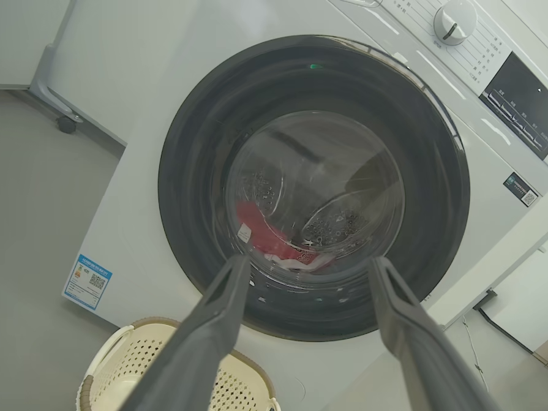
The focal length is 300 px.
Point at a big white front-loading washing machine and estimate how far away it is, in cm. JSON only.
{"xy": [348, 124], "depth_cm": 40.5}
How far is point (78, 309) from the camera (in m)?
0.52
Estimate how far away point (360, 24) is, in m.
0.34
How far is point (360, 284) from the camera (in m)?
0.48
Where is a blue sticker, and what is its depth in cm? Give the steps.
Pixel: (86, 285)
Edges: (72, 274), (104, 290)
Span in the image = √((104 - 72)² + (290 - 274)²) = 36 px
Actual span ≈ 6.0 cm
Distance from the camera = focal length · actual span / span in the image = 300 · 6.0 / 36 = 50.0 cm
